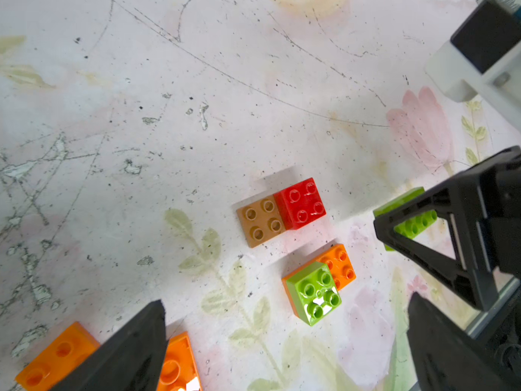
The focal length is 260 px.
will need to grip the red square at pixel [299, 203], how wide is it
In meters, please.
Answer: 0.035
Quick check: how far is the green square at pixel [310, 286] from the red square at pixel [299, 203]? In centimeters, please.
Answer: 6.0
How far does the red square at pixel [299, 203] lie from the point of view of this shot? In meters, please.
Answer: 0.207
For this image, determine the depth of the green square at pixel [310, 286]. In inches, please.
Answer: 7.7
